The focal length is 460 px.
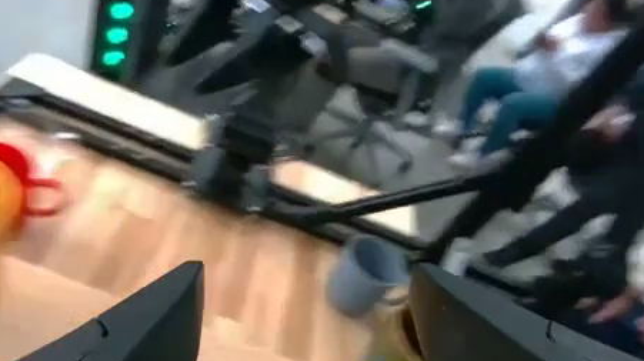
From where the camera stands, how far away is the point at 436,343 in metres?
0.093

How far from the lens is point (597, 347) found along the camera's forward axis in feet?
0.226

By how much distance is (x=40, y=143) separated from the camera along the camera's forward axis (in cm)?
65.5

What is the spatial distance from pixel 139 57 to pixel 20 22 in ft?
3.003

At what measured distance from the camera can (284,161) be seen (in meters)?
0.825

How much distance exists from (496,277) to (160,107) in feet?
2.277

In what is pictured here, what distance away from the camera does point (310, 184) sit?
80.5cm

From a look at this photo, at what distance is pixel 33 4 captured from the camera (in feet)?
8.463

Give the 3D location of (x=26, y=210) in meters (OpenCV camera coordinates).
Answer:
(-0.363, 0.036, 0.530)

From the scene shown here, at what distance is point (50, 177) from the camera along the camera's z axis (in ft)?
2.007

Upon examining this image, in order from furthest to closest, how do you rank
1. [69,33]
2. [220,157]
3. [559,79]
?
[69,33], [559,79], [220,157]

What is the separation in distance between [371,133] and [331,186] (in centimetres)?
180.9

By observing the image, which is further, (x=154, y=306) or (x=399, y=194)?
(x=399, y=194)

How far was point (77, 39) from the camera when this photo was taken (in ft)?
8.256

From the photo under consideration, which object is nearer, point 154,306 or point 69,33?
point 154,306

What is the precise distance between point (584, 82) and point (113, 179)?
64.8 centimetres

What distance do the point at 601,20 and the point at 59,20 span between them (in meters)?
2.742

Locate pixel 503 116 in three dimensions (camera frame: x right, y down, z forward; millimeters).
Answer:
(782, -277, 2118)

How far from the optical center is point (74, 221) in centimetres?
58.4

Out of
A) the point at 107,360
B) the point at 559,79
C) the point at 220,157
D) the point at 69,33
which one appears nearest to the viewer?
the point at 107,360

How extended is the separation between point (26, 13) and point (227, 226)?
2.563 metres

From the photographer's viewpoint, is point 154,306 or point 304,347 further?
point 304,347

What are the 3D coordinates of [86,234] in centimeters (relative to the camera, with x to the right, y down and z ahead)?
(-31.2, 7.1, 57.9)
